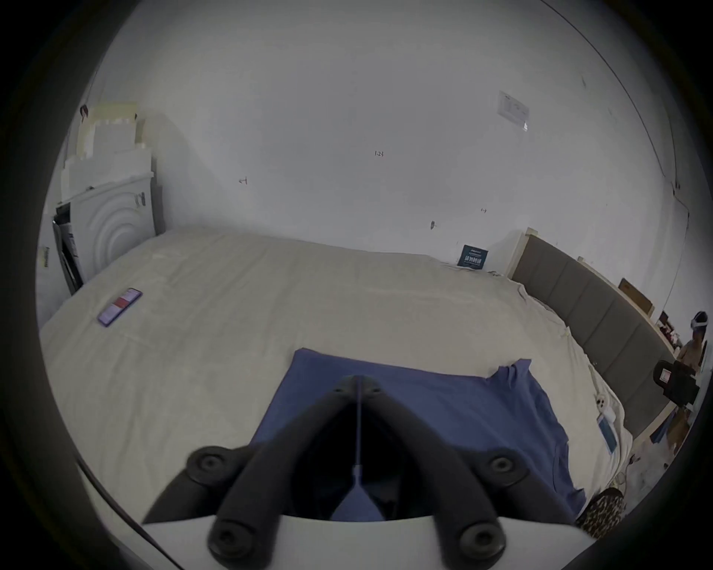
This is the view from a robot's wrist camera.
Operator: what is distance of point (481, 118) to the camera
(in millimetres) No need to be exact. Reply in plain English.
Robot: It's about 706 millimeters away.
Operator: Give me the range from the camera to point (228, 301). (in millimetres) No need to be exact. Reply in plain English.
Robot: The camera is 481 millimeters from point (228, 301).
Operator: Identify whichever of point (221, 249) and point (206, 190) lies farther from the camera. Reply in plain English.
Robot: point (206, 190)
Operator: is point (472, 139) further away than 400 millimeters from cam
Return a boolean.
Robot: True
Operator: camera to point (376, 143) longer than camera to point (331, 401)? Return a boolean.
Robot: True
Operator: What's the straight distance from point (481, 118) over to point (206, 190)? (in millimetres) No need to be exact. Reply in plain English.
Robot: It's about 1474 millimeters.
